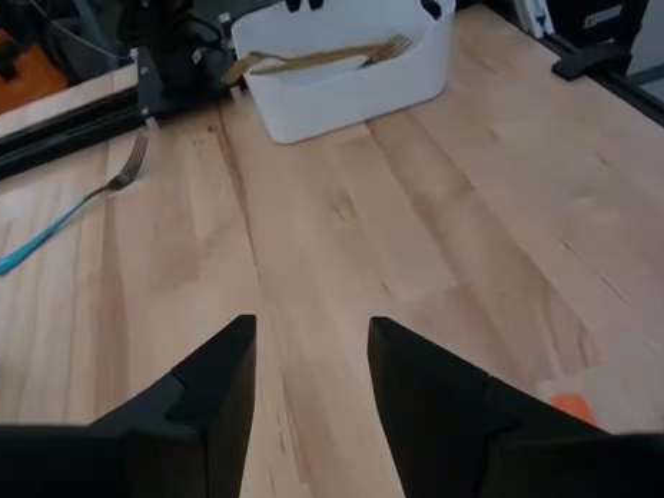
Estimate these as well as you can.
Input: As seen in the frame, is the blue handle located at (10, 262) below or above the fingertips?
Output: The blue handle located at (10, 262) appears above the fingertips in the frame.
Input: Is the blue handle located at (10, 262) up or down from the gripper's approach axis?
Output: Shift down.
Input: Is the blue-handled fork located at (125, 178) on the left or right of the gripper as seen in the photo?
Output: Going by the photo, left.
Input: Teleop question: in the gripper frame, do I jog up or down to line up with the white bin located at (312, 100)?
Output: Move the gripper up.
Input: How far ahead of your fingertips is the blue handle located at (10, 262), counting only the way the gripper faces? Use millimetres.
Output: About 334 millimetres along the axis.
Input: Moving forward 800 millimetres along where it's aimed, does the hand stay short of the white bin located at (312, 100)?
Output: nope
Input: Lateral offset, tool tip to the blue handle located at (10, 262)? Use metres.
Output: About 0.279 metres left, I think.
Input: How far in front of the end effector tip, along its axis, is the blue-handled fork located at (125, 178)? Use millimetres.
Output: 400 millimetres or so.
